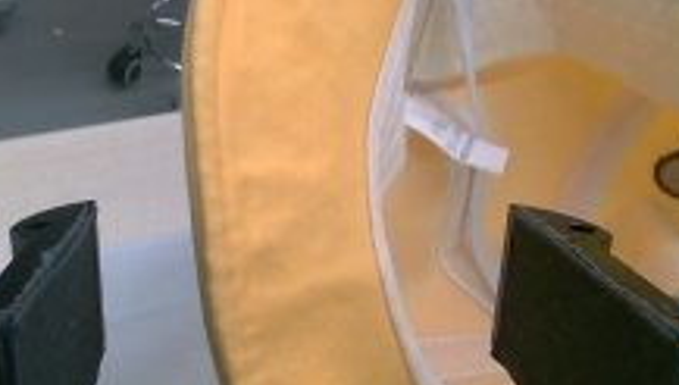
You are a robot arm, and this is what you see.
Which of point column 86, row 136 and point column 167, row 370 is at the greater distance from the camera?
point column 86, row 136
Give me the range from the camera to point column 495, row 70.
around 19.3 cm
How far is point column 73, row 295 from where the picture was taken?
around 8.5 cm
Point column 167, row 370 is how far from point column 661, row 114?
around 15.9 cm
